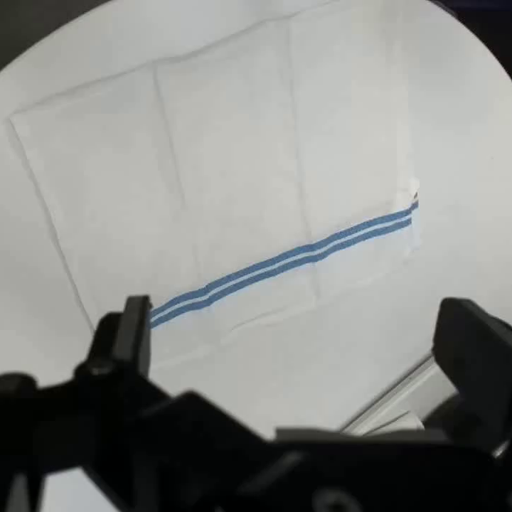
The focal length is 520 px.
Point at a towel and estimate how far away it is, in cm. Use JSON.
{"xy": [218, 161], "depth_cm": 53.5}
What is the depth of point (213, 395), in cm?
64.4
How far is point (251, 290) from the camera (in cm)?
60.2
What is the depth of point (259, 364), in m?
0.65
